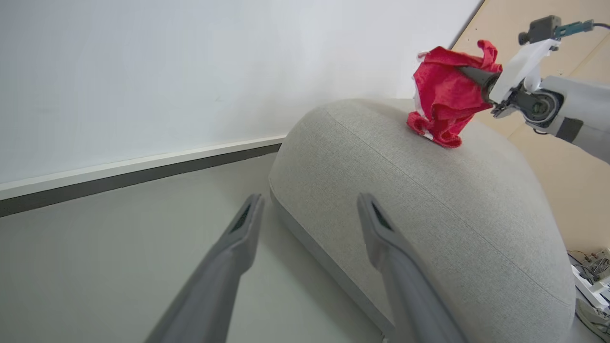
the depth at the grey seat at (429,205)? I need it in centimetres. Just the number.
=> 36.3
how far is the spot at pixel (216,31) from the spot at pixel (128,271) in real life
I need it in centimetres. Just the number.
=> 48.2
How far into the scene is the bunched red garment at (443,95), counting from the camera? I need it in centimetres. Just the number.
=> 40.1
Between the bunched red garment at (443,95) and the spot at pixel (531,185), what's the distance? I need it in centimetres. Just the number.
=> 27.7
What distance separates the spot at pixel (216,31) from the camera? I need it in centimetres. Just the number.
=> 44.0
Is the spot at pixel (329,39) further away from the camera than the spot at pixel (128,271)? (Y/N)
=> Y.
